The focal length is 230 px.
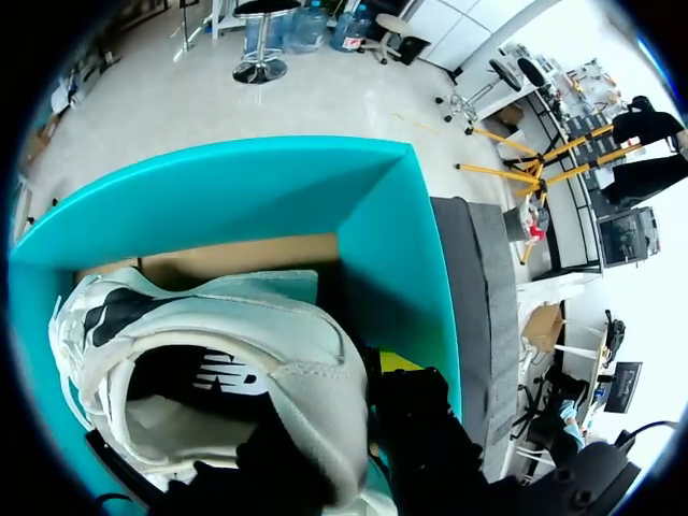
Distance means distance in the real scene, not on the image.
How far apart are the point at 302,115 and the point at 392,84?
2.905 feet

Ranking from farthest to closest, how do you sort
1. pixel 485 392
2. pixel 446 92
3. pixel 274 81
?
pixel 446 92 > pixel 274 81 > pixel 485 392

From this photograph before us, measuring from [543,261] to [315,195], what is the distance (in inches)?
97.74

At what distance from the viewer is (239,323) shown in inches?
2.60

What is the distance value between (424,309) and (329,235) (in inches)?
5.35

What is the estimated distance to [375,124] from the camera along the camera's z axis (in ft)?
4.060

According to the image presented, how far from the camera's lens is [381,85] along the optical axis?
1.334 m

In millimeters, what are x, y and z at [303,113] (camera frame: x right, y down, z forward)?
(-337, -888, 1083)

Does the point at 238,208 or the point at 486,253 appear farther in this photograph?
the point at 486,253

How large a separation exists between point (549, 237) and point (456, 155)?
150.8cm

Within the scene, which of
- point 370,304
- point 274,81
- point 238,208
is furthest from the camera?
point 274,81

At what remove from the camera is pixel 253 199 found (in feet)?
0.369

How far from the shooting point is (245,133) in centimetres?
95.2

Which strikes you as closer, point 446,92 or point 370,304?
point 370,304

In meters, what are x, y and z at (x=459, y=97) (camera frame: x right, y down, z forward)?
(0.872, -1.483, 1.456)

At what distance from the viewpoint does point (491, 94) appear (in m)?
1.305

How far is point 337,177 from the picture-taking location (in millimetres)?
110

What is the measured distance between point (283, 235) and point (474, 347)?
0.284 m

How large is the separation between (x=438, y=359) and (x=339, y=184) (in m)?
0.104

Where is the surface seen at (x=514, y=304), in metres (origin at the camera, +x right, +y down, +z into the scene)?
(0.268, 0.070, 0.326)

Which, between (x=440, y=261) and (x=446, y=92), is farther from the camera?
(x=446, y=92)

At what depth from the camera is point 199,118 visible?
0.853 m

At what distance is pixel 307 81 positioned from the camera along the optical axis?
3.704ft
